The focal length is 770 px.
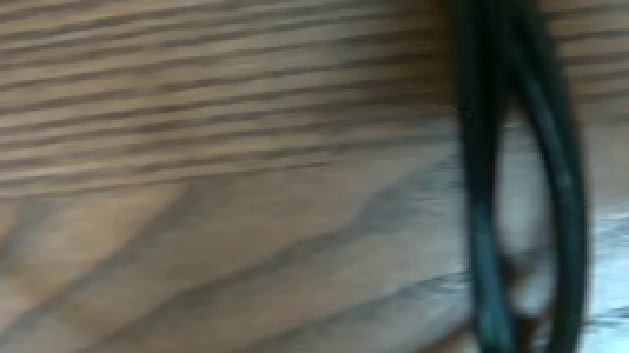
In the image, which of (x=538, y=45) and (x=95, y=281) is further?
(x=95, y=281)

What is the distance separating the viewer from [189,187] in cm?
13.9

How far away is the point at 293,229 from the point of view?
136 millimetres

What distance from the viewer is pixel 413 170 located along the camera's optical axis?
0.126 metres

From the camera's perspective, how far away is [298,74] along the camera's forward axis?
126 millimetres

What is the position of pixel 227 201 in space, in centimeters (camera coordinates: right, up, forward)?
(-1.5, -0.4, 13.8)

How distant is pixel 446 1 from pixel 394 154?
0.087 feet

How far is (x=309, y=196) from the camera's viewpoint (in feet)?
0.436

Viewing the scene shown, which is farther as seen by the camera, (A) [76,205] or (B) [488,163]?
(A) [76,205]

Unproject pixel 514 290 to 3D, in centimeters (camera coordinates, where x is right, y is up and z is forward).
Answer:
(3.5, -2.0, 12.9)

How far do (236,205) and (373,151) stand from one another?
27 mm

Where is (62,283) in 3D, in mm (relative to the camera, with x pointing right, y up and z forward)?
(-47, -20, 153)

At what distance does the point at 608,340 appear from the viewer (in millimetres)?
128

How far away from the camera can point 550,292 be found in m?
0.127

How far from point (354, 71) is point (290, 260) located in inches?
1.45

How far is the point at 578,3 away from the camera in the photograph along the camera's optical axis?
11.0cm

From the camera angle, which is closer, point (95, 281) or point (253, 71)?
point (253, 71)

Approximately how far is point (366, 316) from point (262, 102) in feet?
0.140

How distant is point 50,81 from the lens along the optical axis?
0.453 feet

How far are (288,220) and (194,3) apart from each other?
0.039 metres

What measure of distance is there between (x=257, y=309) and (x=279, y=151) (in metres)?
0.031
